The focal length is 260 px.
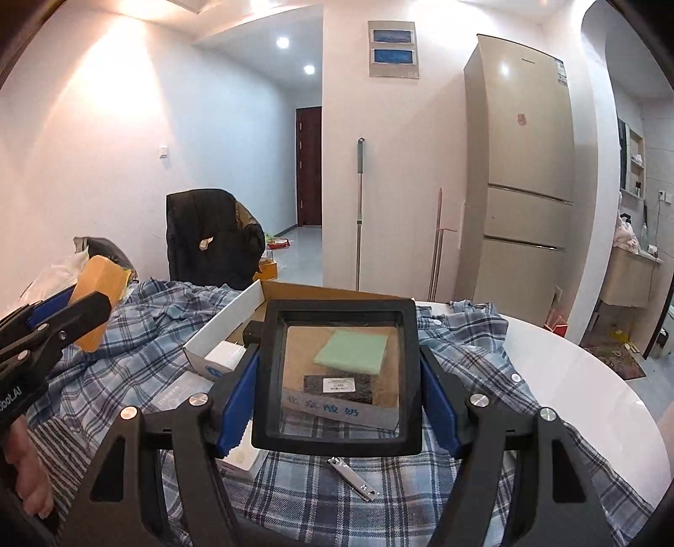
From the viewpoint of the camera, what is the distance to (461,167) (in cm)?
137.9

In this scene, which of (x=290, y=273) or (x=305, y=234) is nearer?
(x=290, y=273)

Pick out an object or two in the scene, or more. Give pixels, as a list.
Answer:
- black-framed clear lid [337,377]

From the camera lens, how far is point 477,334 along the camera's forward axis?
1.021ft

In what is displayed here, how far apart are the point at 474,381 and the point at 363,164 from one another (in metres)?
1.57

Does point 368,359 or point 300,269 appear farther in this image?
point 300,269

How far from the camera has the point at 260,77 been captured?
2589 mm

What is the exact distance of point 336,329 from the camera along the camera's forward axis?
118 millimetres

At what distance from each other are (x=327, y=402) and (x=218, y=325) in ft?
0.85

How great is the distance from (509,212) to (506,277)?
1.081 ft

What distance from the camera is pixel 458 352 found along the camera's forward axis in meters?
0.28

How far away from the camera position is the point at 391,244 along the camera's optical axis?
66.06 inches

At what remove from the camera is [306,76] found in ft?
9.43

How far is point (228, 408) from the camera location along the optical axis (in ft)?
0.24

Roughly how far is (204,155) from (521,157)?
2.52m

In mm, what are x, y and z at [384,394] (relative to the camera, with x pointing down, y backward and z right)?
(47, -99, 20)

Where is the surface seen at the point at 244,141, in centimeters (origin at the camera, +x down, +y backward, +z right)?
(-168.0, -265.0, -110.3)

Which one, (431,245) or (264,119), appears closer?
(431,245)
